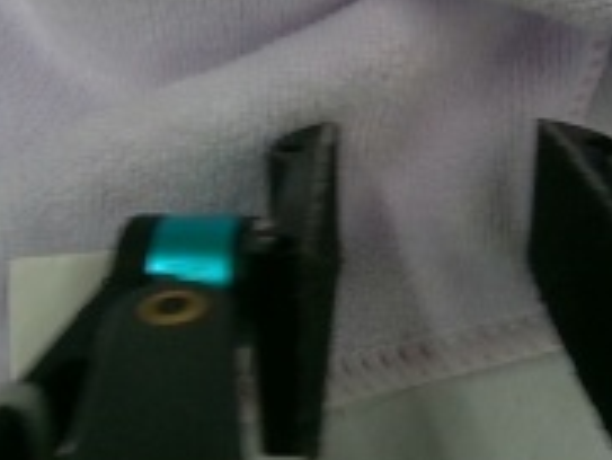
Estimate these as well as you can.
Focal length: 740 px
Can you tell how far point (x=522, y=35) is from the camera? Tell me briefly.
Roughly 9.9 cm from the viewpoint.
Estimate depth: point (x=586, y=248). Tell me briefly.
About 7.7 cm.
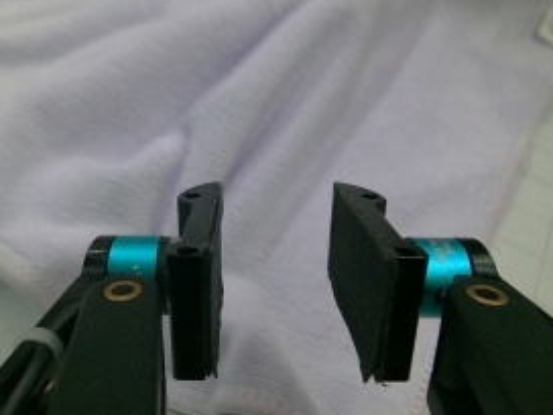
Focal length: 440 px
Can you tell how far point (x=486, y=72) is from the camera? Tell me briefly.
Roughly 23.9 cm from the viewpoint.
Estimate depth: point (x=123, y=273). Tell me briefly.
About 7.9 cm.
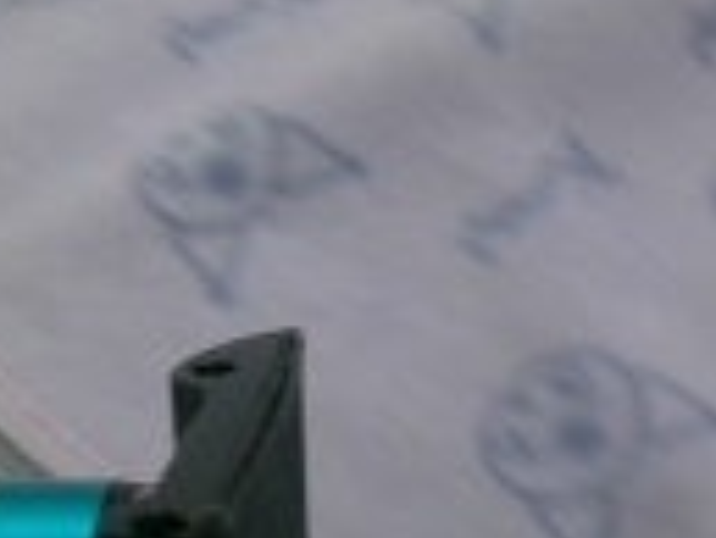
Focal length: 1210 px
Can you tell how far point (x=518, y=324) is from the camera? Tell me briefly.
Roughly 16.1 cm from the viewpoint.
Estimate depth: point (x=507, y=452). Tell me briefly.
About 14.9 cm.
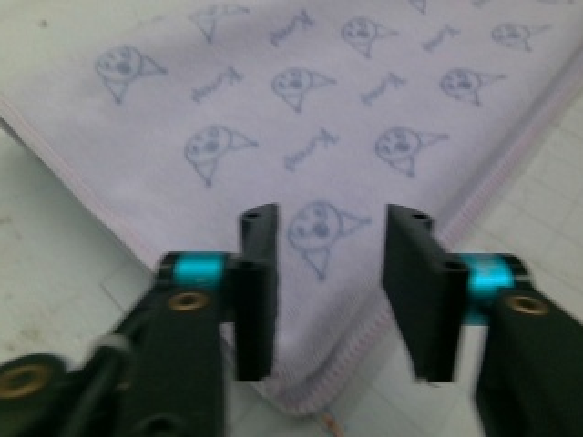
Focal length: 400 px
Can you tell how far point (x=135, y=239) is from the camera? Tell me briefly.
Roughly 14.4 cm from the viewpoint.
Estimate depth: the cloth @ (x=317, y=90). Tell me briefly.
About 19.4 cm.
